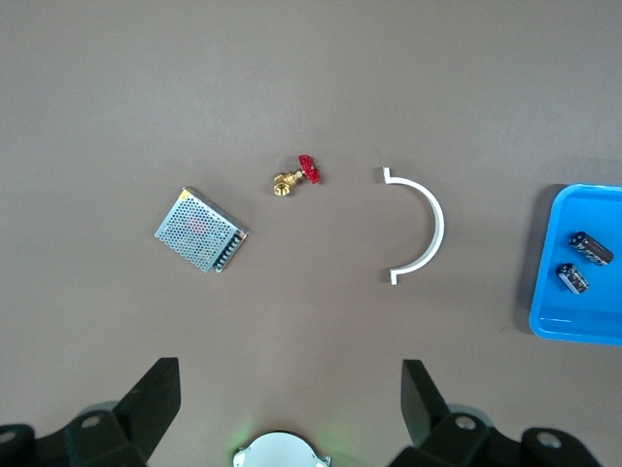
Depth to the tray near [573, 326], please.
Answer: 651 mm
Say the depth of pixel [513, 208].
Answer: 629 mm
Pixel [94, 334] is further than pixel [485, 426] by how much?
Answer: 616 mm
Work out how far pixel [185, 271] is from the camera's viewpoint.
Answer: 684 mm
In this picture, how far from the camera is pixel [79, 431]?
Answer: 101 mm
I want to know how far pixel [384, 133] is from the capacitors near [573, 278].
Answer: 394 mm
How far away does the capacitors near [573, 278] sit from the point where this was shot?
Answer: 616 mm
